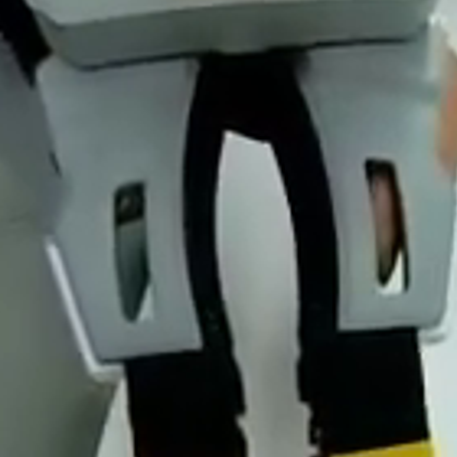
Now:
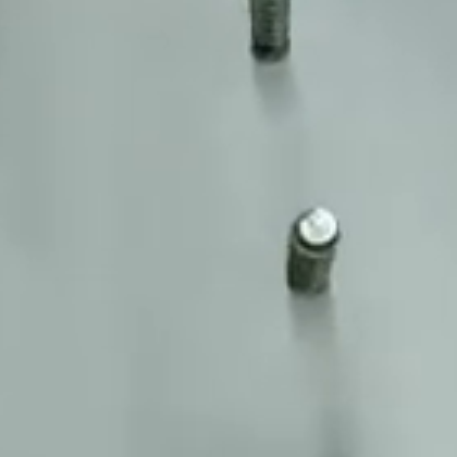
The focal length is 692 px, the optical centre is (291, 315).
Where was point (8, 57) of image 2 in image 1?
hidden
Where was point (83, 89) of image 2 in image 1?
out of view
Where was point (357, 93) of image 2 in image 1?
out of view
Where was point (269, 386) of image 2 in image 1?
out of view
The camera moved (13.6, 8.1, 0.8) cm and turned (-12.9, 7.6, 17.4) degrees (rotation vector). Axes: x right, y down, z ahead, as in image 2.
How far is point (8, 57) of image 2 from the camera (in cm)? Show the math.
In image 1: hidden, so can't triangulate
Depth: about 28.2 cm
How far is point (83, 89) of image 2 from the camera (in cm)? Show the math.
In image 1: out of view, so can't triangulate
Depth: about 27.9 cm
